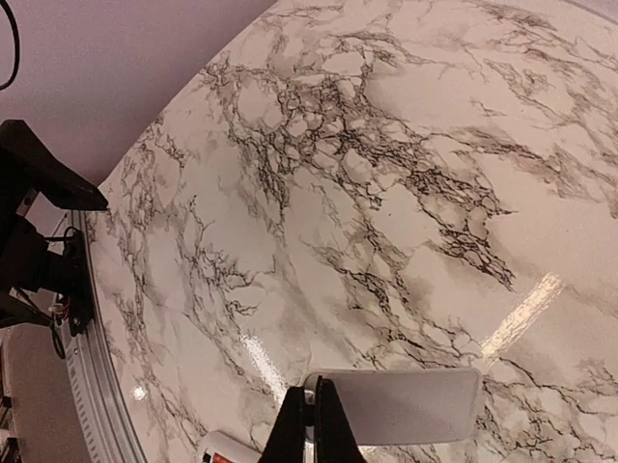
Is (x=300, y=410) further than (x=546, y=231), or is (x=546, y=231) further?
(x=546, y=231)

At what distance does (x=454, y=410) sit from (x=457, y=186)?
18.9 centimetres

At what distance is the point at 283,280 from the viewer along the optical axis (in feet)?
0.925

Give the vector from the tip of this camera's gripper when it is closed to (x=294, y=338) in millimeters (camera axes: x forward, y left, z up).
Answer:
(164, 8, -36)

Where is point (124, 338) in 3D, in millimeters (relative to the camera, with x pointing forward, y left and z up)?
(360, 221, -136)

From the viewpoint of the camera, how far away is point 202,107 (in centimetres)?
45.4

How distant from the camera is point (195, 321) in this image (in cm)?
31.3

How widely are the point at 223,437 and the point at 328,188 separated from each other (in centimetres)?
24.0

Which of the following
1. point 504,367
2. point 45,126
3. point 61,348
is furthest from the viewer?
point 45,126

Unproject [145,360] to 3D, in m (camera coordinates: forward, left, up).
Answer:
(0.329, 0.177, -0.149)

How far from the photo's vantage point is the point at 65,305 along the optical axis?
43.2 cm

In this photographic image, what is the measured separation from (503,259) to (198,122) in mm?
412

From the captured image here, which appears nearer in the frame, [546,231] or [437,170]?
[546,231]

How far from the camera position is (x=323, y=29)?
39.3cm

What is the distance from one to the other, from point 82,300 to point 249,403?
33.4 cm

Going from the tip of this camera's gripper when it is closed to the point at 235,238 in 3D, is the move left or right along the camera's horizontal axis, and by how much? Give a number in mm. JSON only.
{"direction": "left", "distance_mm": 68}

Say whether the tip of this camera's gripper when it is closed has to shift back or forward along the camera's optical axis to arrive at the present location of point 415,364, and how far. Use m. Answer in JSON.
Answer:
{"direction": "forward", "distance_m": 0.113}

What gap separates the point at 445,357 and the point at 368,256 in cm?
9.7

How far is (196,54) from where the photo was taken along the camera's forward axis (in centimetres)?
54.7

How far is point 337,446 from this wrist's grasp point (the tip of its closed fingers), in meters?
0.033

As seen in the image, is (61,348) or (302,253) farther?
(61,348)

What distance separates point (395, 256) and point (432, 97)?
154 mm

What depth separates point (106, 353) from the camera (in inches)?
14.48

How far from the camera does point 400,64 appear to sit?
30.9cm

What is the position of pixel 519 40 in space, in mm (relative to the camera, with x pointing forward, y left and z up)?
(250, -221, 191)

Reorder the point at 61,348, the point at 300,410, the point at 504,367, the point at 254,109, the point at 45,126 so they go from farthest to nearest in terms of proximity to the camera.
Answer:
the point at 45,126, the point at 61,348, the point at 254,109, the point at 504,367, the point at 300,410

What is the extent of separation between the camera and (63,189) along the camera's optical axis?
5.49 inches
